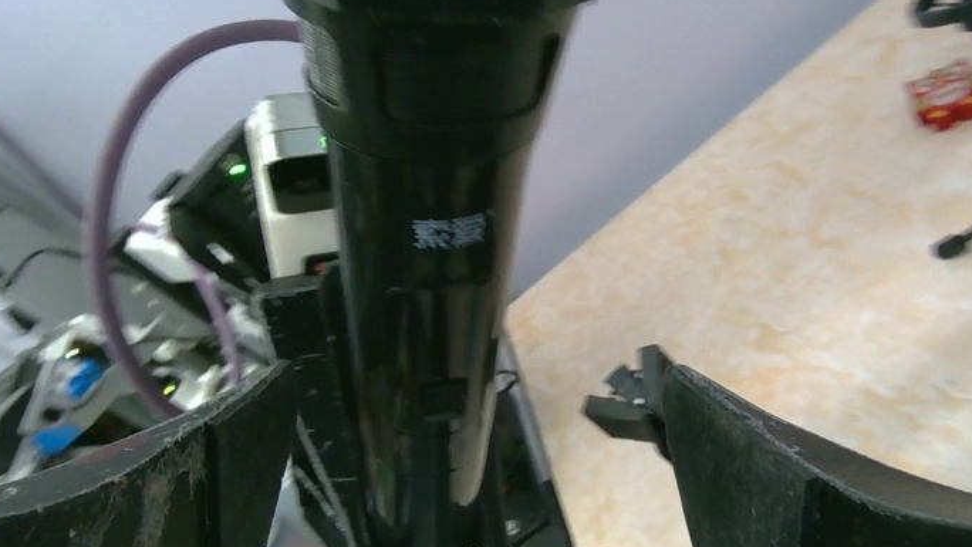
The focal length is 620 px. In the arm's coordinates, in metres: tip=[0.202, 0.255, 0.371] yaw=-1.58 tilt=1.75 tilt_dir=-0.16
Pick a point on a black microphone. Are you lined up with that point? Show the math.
Black microphone: pixel (435, 22)
Where the gripper would land if lowered straight down: (482, 379)
Error right in the image ≈ 0.050 m, after correcting for the viewing angle (in raw pixels, the point is left of the landing spot)
Error up in the image ≈ -0.021 m, after correcting for the viewing angle (in raw pixels, the point is above the landing spot)
Image right, in the arm's axes = (cos(yaw), sin(yaw)) = (cos(-1.58), sin(-1.58)) = (-0.009, -1.000)
Image up, in the arm's axes = (-sin(yaw), cos(yaw)) = (1.000, -0.009)
Move = error right × image right + error up × image up = 0.050 × (-0.009, -1.000) + (-0.021) × (1.000, -0.009) = (-0.021, -0.050) m
Goal = tip + move = (0.202, 0.255) + (-0.021, -0.050) = (0.181, 0.205) m
Distance to move = √((-0.021)² + (-0.050)²) = 0.054 m
Lined up (within 0.02 m)? 0.054 ≥ 0.02, so no
